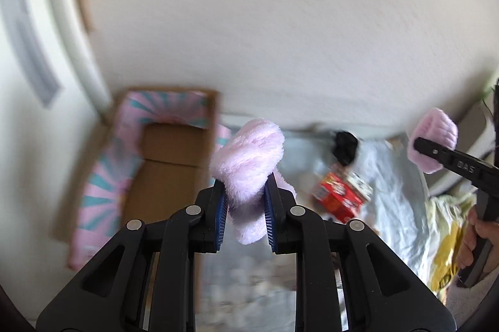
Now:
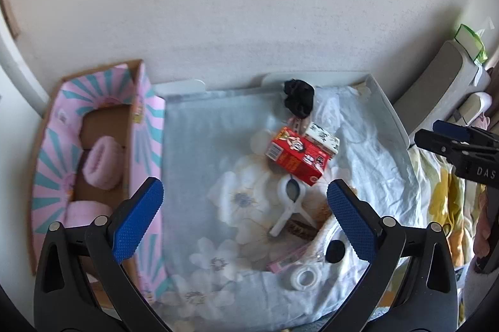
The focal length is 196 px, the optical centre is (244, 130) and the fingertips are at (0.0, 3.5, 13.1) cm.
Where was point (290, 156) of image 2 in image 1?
[333, 199]
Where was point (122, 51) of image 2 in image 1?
[201, 79]
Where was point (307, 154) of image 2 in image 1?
[346, 198]
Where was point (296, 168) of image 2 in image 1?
[336, 209]
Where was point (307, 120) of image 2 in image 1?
[347, 168]
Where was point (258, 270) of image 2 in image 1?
[287, 289]
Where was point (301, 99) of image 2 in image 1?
[347, 150]
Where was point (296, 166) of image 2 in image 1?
[336, 207]
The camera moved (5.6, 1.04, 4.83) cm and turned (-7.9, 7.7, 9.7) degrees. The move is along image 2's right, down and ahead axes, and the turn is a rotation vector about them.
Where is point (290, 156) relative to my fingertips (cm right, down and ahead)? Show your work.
Same point in image 1: (333, 199)
Lens distortion: too large to triangulate
Estimated depth: about 26.8 cm
Right of the camera: about 6.5 cm
Down from the camera: about 3.7 cm
From the fingertips = (right, down, depth) - fingertips = (6.5, 3.7, 26.8) - (0.0, 3.5, 13.1) = (6.5, 0.2, 13.7) cm
Between the fingers? no
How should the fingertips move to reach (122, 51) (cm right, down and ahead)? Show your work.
Same point in image 1: (201, 79)
Lens distortion: too large to triangulate
Estimated depth: about 22.2 cm
Right of the camera: about -17.5 cm
Down from the camera: about -11.2 cm
From the fingertips = (right, down, depth) - fingertips = (-17.5, -11.2, 22.2) - (0.0, 3.5, 13.1) = (-17.5, -14.7, 9.1) cm
Between the fingers? no
